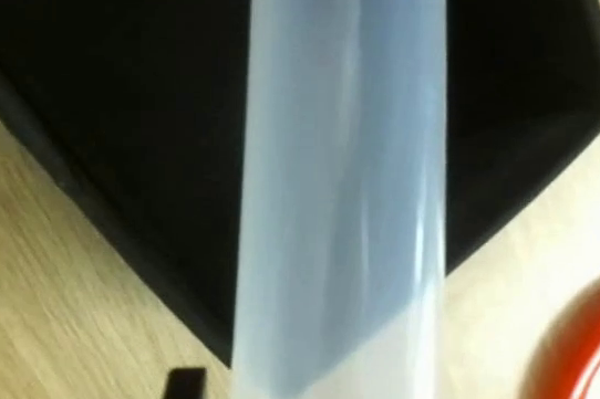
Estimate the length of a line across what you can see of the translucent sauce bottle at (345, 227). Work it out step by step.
Actual size ≈ 4.6 cm
Endpoints: (242, 223), (443, 231)
Size in pixels = √((443 - 242)² + (231 - 223)²) = 201 px
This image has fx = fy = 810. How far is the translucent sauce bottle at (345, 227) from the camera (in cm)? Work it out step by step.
Distance from the camera = focal length × actual size / size in pixels = 810 × 4.6 / 201 = 18.5 cm
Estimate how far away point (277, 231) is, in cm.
17.9
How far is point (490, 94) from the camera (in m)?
0.245
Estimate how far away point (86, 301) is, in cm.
25.9
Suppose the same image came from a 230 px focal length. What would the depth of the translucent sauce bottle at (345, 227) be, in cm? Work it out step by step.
Distance from the camera = focal length × actual size / size in pixels = 230 × 4.6 / 201 = 5.3 cm
